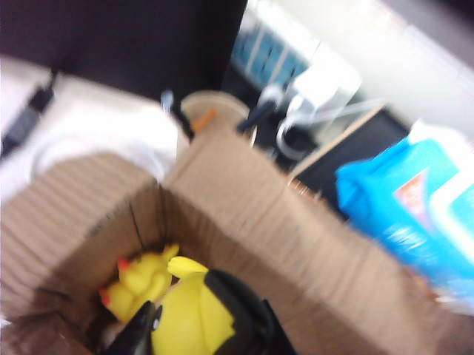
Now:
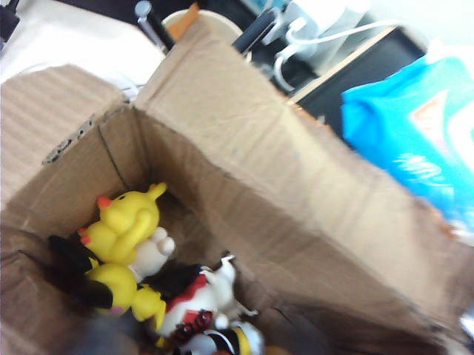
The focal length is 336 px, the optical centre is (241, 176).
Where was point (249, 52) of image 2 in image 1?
[254, 127]
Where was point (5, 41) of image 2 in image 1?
[41, 113]
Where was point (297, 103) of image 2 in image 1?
[296, 178]
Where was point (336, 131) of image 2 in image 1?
[332, 201]
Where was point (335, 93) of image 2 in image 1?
[330, 167]
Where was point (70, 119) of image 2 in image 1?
[109, 198]
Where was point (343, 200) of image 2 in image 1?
[338, 269]
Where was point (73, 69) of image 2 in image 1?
[113, 156]
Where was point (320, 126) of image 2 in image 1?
[316, 204]
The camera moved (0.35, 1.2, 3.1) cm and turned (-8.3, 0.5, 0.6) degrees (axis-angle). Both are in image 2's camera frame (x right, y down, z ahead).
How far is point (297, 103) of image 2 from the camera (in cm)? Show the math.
Same point in image 1: (296, 178)
Lens distortion: small
Corrected for the turn = (296, 178) rotated by (8.3, -0.5, -0.6) degrees = (293, 128)
Parallax in y = 128 − 103 = 25 px
Pixels from centre = 128 − 176 = -48 px
Depth = (focal length × move down − pixels from centre × move ahead) ÷ parallax = (336 × 1.2 − (-48) × 3.1) ÷ 25 = (403.2 − (-148.8)) ÷ 25 = 552 ÷ 25 = 22.1 cm
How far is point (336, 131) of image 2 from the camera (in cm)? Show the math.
Same point in image 1: (332, 201)
Lens distortion: small
Corrected for the turn = (332, 201) rotated by (8.3, -0.5, -0.6) degrees = (329, 151)
Parallax in y = 151 − 131 = 20 px
Pixels from centre = 151 − 176 = -25 px
Depth = (focal length × move down − pixels from centre × move ahead) ÷ parallax = (336 × 1.2 − (-25) × 3.1) ÷ 20 = (403.2 − (-77.5)) ÷ 20 = 480.7 ÷ 20 = 24.0 cm
